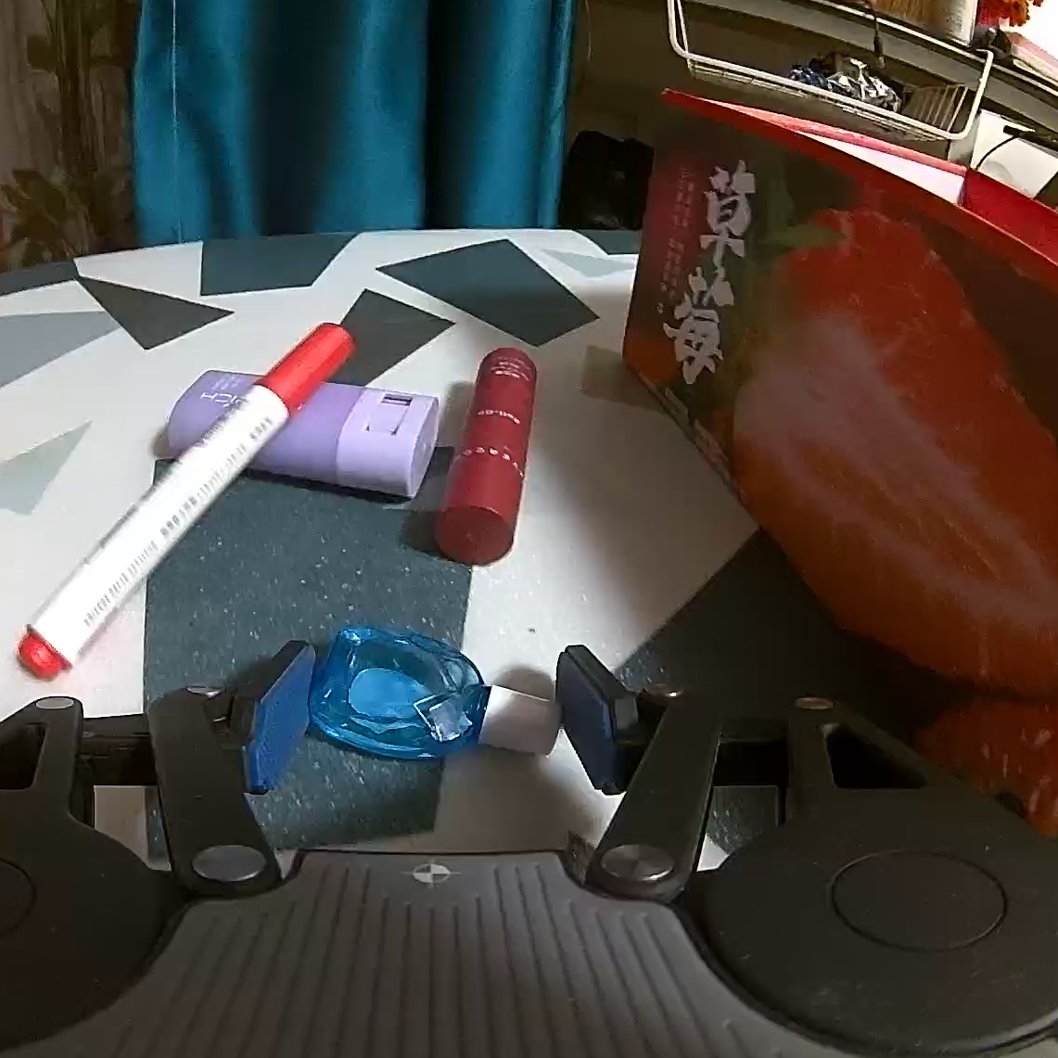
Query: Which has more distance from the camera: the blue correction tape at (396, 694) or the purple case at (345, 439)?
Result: The purple case.
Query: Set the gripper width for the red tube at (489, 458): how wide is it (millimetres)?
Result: 23 millimetres.
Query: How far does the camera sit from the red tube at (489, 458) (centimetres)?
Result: 21.3 centimetres.
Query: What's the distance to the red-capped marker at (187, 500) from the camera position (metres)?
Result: 0.194 metres.
